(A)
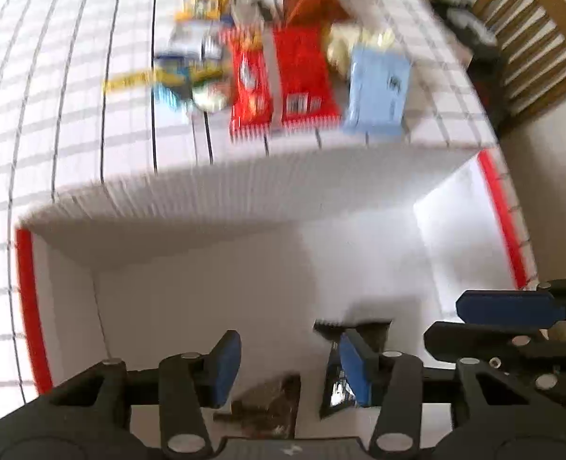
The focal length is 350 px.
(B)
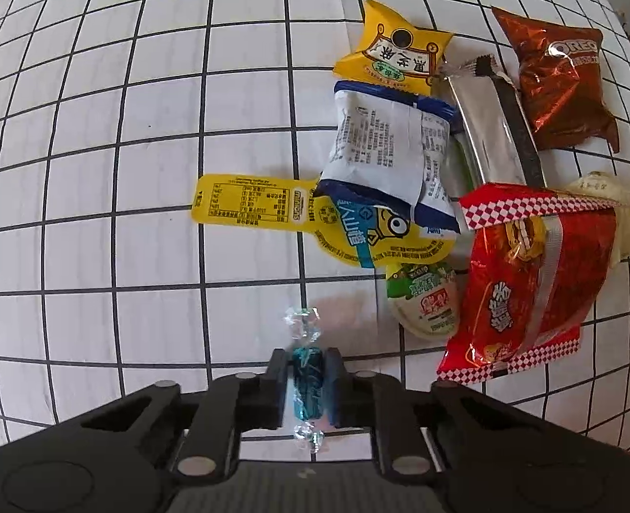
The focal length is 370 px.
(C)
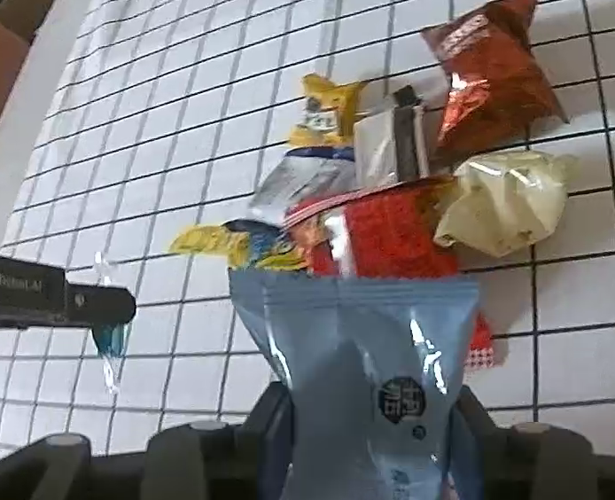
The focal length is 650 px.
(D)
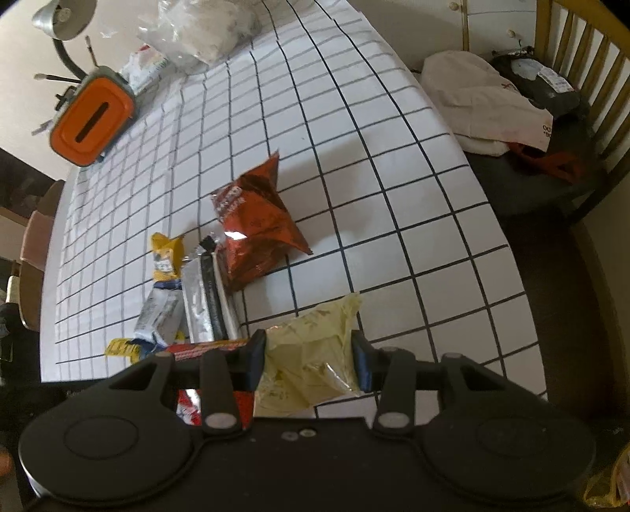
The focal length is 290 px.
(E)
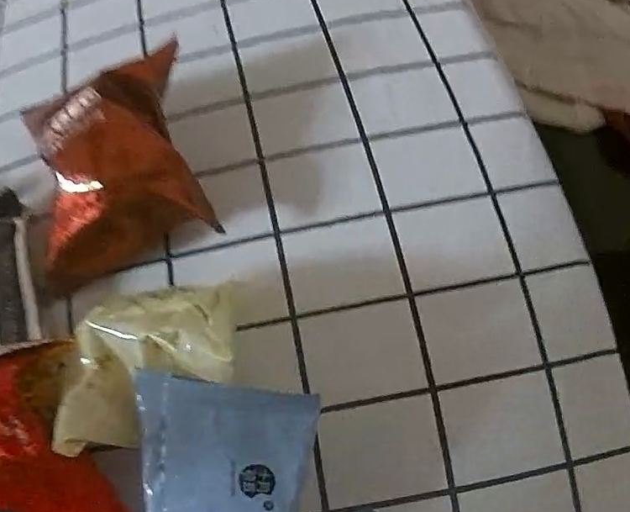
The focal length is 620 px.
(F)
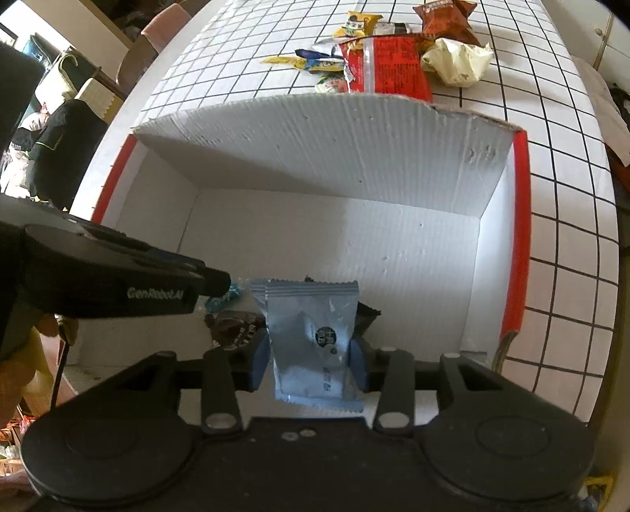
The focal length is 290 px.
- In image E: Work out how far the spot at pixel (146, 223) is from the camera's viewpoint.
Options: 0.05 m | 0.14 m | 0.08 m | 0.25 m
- 0.25 m
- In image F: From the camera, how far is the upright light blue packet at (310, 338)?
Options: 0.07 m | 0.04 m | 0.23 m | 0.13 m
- 0.13 m
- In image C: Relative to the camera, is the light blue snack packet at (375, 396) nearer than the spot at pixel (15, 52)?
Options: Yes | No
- Yes
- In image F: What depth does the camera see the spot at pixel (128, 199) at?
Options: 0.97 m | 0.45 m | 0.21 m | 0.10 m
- 0.21 m
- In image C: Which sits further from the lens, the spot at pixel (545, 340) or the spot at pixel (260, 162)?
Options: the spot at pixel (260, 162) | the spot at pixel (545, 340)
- the spot at pixel (260, 162)
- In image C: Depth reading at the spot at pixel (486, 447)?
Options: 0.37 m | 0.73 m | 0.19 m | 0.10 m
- 0.10 m
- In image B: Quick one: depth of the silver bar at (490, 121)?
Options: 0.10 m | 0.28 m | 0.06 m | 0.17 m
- 0.17 m
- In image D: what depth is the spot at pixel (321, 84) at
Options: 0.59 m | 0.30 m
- 0.30 m
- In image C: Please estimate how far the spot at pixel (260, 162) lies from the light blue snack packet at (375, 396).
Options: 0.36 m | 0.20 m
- 0.36 m
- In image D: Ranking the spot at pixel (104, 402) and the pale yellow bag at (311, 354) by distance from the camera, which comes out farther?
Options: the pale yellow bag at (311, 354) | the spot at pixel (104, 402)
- the pale yellow bag at (311, 354)
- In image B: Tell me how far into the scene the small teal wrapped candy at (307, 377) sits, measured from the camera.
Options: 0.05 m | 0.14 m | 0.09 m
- 0.14 m
